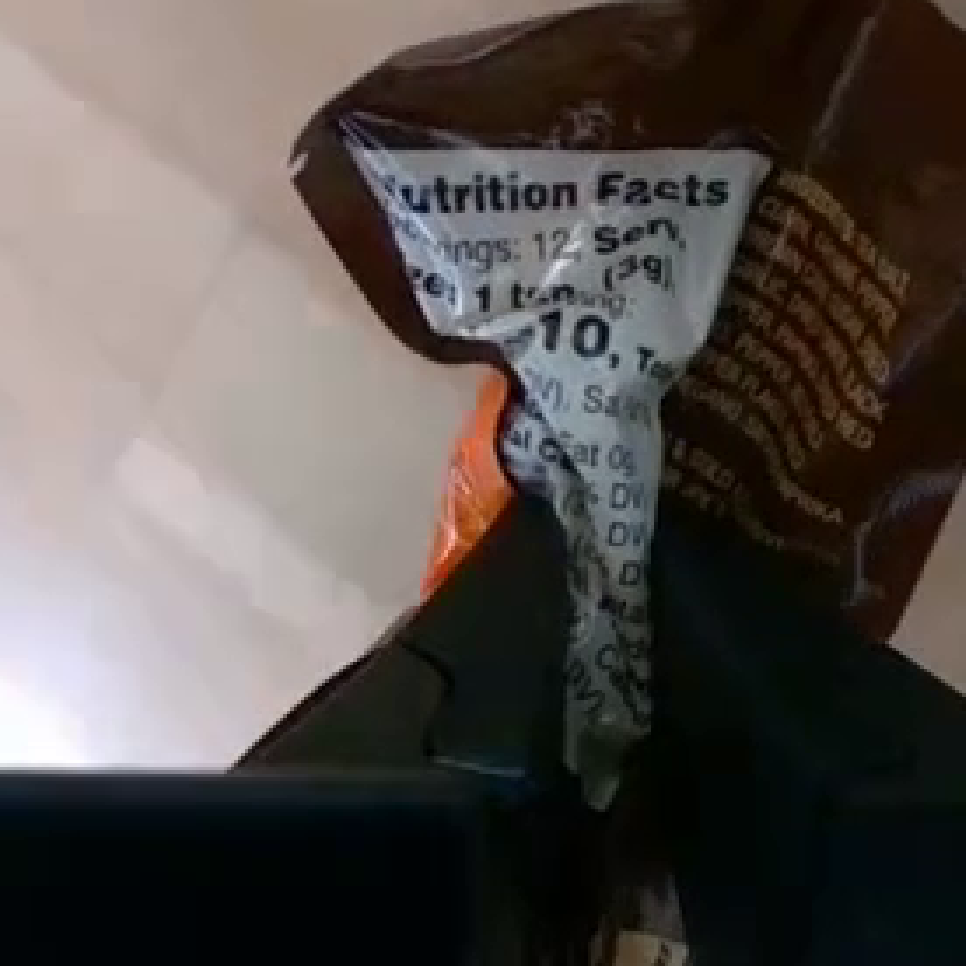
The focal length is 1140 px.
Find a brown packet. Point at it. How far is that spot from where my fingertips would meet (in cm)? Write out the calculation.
Where the fingertips would meet: at (591, 549), depth: about 11.0 cm
Brown packet: at (705, 197), depth: about 8.5 cm
Forward = object depth - fingertip depth = 8.5 - 11.0 = -2.5 cm
Right of the fingertips: about 0.6 cm
Down from the fingertips: about -3.1 cm
Distance = sqrt(forward^2 + right^2 + down^2) = sqrt((-2.5)^2 + 0.6^2 + (-3.1)^2) = 4.0 cm
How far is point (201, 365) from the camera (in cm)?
13.9
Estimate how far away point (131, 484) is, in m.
0.150
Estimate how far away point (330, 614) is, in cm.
14.6
